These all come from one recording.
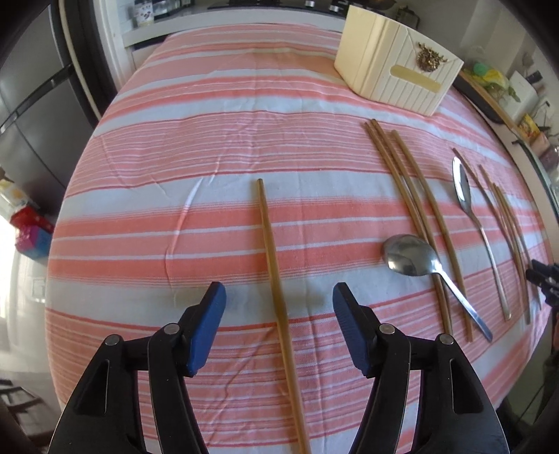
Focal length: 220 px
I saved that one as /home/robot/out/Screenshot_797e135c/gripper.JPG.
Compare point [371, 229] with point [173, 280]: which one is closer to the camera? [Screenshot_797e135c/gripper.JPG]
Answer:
Point [173, 280].
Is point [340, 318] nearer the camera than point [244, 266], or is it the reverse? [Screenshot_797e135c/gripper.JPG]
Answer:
Point [340, 318].
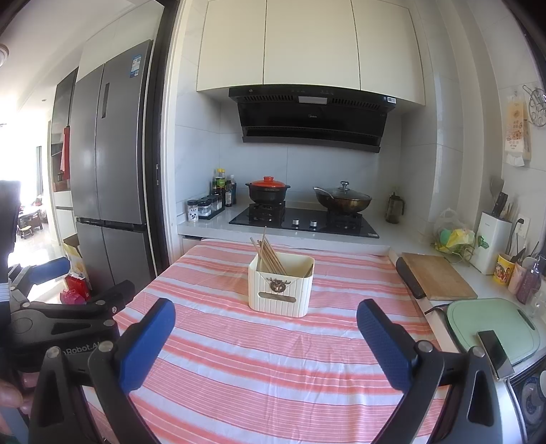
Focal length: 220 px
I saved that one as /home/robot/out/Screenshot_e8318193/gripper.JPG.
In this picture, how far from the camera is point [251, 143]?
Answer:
144.1 centimeters.
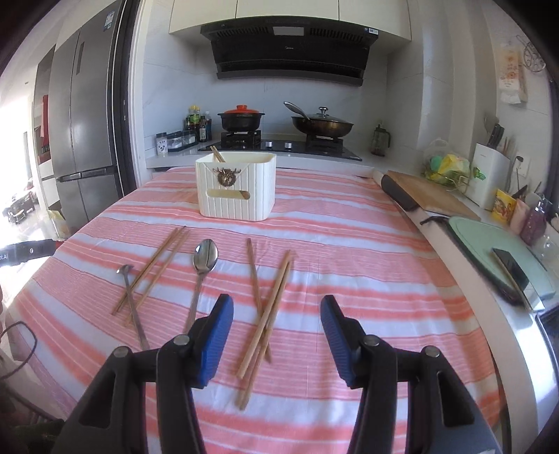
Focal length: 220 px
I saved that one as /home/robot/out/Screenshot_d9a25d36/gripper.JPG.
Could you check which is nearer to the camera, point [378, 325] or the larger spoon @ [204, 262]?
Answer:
Point [378, 325].
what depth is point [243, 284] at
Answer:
29.5 centimeters.
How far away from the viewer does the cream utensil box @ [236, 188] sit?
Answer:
41.3 centimeters.
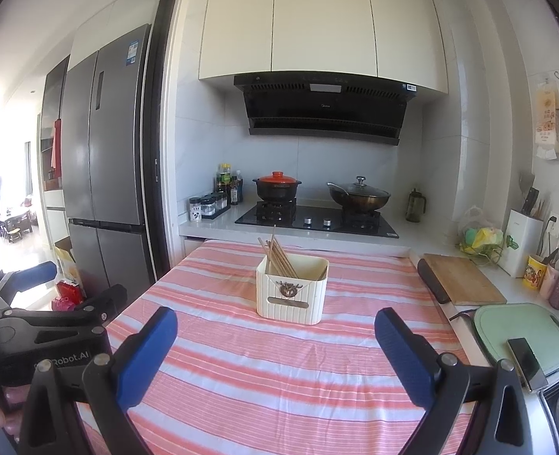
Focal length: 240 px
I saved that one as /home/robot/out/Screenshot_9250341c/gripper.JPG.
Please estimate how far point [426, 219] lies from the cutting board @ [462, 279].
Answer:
66.5 centimeters.
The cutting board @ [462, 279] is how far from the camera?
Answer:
57.0 centimeters.
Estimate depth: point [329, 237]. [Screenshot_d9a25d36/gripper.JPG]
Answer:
40.5 centimeters.
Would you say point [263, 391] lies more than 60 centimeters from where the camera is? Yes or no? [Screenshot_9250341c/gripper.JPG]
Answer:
No.
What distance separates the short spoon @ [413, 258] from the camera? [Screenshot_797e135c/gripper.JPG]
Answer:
13.0 centimeters.
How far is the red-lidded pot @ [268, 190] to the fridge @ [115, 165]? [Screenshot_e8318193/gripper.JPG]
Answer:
87.8 centimeters.
